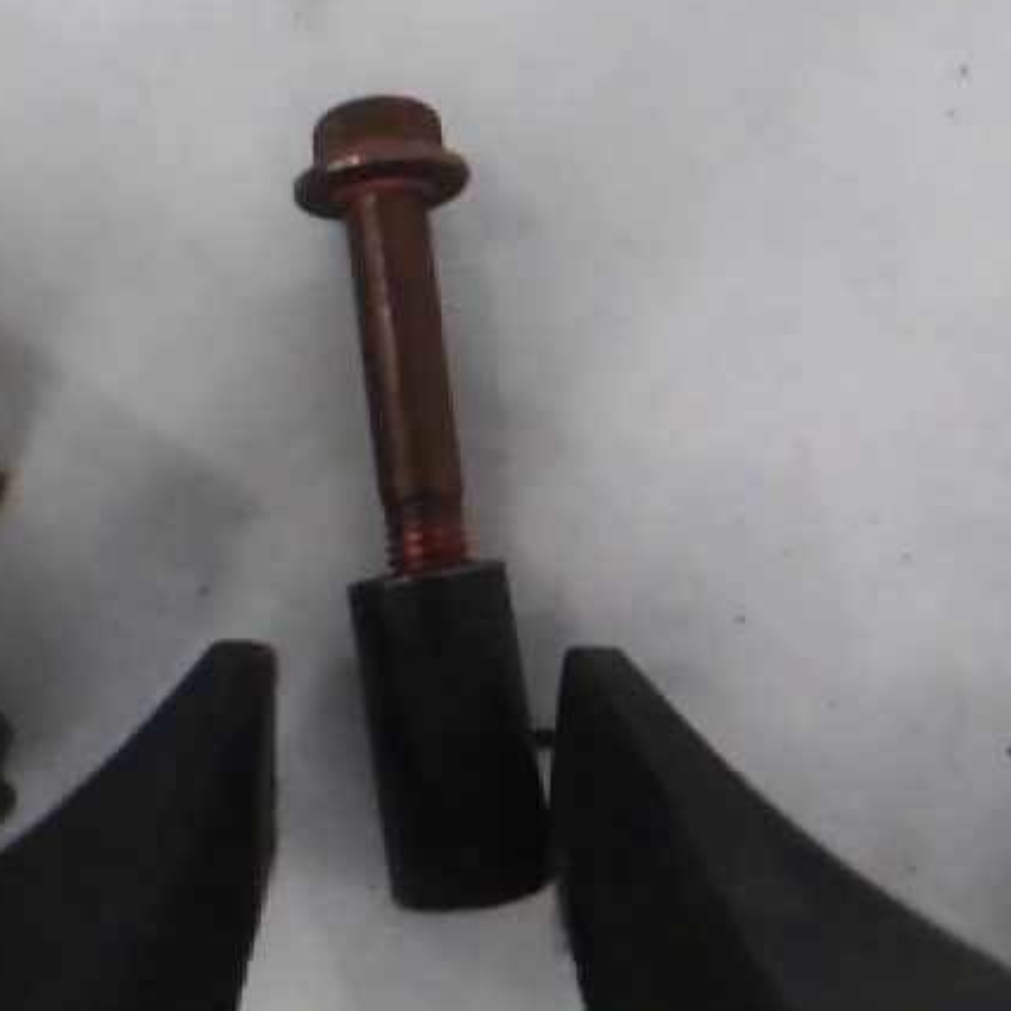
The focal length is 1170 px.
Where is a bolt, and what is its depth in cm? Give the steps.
Location: (385, 169)
Edge pixels: (380, 499), (382, 98)
Size in the image = sqrt((382 - 380)^2 + (499 - 98)^2) = 401 px
Physical size ≈ 4.5 cm
Distance = focal length * physical size / size in the image = 1170 * 4.5 / 401 = 13.1 cm
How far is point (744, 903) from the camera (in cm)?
7.3
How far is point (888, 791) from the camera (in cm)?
13.6
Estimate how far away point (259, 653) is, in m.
0.11
